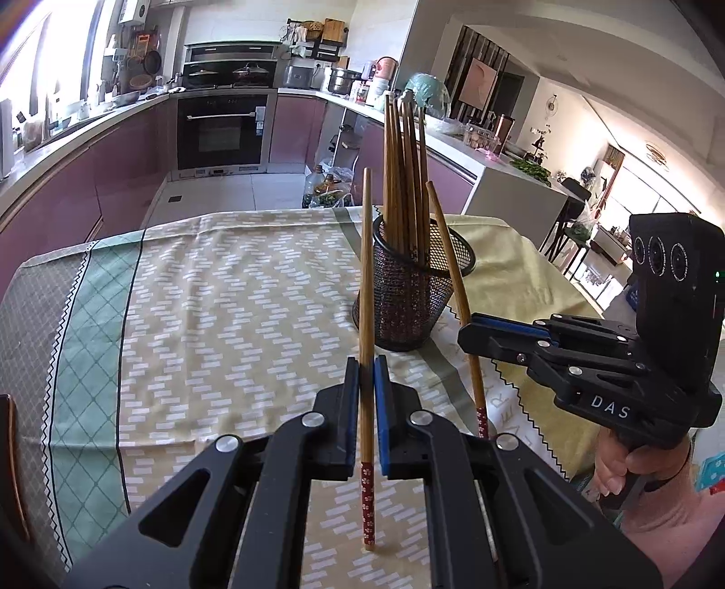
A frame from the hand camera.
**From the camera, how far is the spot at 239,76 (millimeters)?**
1576 millimeters

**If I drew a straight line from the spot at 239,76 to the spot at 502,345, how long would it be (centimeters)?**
254.2 centimeters

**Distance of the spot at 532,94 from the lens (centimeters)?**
295.0 centimeters

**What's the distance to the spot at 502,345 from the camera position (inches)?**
5.2 inches

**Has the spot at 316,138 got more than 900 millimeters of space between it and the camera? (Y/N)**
Y

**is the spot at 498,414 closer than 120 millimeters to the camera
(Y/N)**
N

